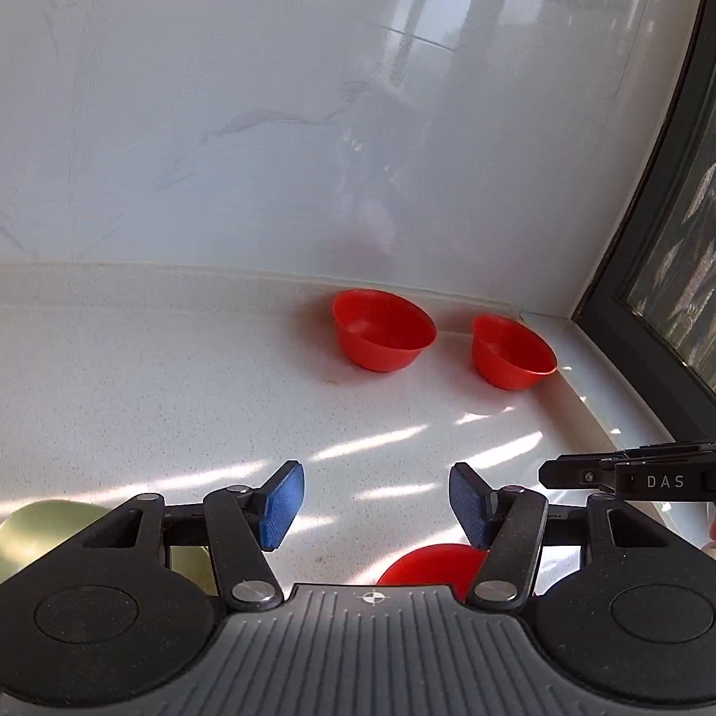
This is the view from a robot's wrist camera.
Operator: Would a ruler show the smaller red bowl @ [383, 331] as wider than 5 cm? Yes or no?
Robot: yes
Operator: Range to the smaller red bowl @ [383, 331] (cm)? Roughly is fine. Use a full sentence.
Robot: Seen from the camera, the smaller red bowl @ [383, 331] lies at a depth of 48 cm.
